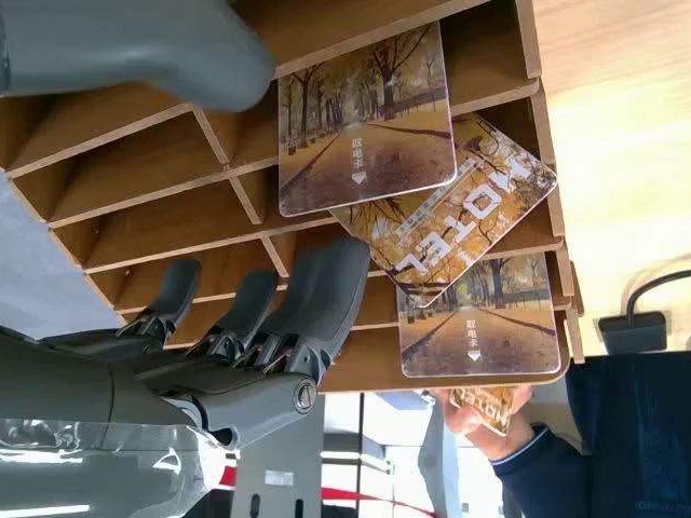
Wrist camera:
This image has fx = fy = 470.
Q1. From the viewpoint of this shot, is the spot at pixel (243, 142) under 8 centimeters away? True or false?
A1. false

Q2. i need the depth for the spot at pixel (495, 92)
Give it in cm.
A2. 13.1 centimeters

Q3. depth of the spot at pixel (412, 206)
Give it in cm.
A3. 14.8 centimeters

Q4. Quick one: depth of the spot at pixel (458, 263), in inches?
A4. 5.5 inches

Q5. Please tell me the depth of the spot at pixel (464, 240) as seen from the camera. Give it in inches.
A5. 5.5 inches

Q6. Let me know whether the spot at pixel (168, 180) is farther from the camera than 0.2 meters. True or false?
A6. false

